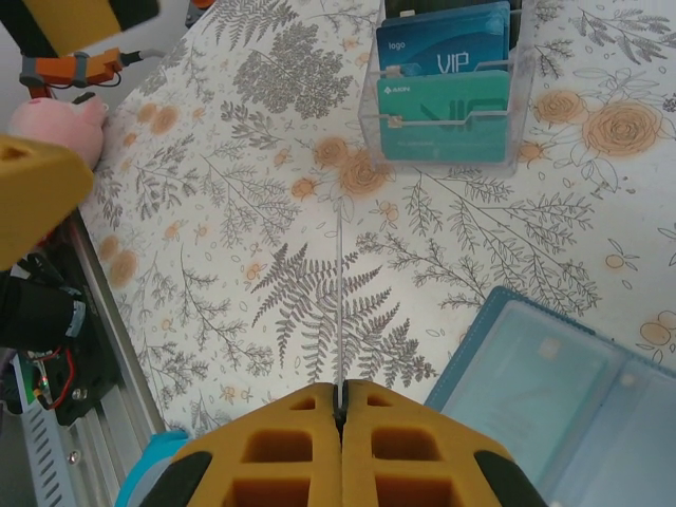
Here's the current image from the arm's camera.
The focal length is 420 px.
Q: Okay, the surface at (640, 431) versus the surface at (428, 62): which one's closer to the camera?
Options: the surface at (640, 431) | the surface at (428, 62)
A: the surface at (640, 431)
